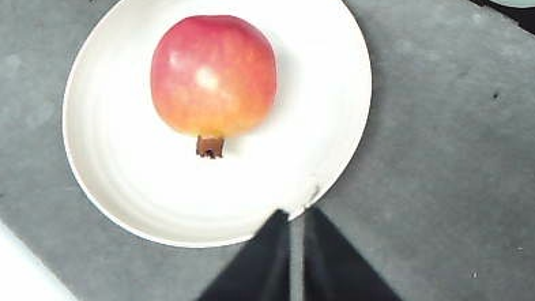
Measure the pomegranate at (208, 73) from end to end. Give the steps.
Physical span ≈ 7.9 cm
Edges: (167, 31), (258, 123)
Span in pixels = sqrt((258 - 167)^2 + (123 - 31)^2) = 129 px
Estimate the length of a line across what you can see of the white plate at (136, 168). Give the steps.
Physical span ≈ 20.1 cm
Edges: (73, 168), (360, 32)
Span in pixels = sqrt((360 - 73)^2 + (168 - 32)^2) = 318 px
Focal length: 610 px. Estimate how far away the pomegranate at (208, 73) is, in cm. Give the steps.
Depth = focal length * physical span / span in pixels = 610 * 7.9 / 129 = 37.4 cm
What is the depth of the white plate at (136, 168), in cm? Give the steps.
Depth = focal length * physical span / span in pixels = 610 * 20.1 / 318 = 38.6 cm
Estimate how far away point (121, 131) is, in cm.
41.1
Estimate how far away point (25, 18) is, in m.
0.474
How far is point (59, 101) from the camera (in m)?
0.438
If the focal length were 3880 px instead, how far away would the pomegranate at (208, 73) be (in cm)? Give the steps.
Depth = focal length * physical span / span in pixels = 3880 * 7.9 / 129 = 237.6 cm
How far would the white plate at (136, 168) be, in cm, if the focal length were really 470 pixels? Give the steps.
Depth = focal length * physical span / span in pixels = 470 * 20.1 / 318 = 29.7 cm
